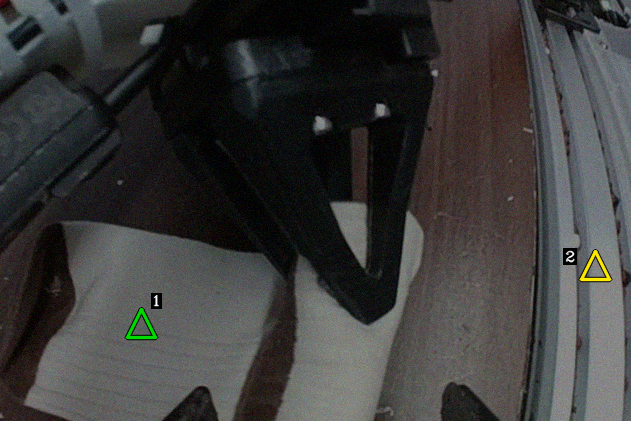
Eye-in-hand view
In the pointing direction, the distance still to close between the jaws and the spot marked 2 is 69 millimeters.
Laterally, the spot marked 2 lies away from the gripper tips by 128 millimeters right.
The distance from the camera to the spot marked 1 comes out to 129 millimeters.
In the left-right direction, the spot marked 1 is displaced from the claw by 70 millimeters left.
